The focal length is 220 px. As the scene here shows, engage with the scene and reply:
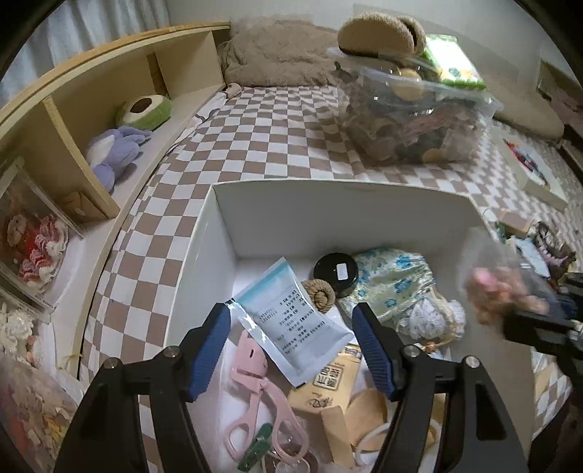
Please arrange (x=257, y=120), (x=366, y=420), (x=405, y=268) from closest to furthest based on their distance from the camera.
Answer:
(x=366, y=420), (x=405, y=268), (x=257, y=120)

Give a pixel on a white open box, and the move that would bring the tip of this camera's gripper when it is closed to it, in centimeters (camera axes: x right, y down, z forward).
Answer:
(339,204), offset (4.6, -7.6, 6.8)

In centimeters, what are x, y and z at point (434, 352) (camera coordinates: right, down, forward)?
(15.2, 10.8, 18.2)

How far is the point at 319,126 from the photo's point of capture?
468 millimetres

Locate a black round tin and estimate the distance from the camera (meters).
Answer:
(336, 273), 0.231 meters

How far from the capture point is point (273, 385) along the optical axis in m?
0.160

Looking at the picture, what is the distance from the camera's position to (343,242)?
0.786 ft

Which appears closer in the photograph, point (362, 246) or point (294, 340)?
point (294, 340)

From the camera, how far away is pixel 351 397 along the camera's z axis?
0.168 m

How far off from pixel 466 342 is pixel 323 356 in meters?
0.160

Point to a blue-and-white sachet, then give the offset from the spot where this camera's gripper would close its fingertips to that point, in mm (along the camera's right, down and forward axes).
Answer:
[292,320], offset (2, 25, 51)

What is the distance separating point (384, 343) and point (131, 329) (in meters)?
0.274

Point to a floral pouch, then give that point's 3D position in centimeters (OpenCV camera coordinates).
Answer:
(394, 280), at (11.4, 3.4, 22.4)

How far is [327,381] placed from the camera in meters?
0.165

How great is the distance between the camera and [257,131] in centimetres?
45.5

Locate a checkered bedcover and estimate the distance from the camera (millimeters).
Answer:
(277, 146), 421 millimeters

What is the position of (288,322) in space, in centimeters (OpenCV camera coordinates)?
(-0.1, 6.1, 18.1)

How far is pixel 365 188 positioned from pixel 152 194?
354mm

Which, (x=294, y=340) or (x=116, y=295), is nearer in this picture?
(x=294, y=340)

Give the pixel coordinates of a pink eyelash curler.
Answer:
(255, 393)

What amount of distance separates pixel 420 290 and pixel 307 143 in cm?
36.1

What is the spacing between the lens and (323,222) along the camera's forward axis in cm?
21.7

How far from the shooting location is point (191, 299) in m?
0.139
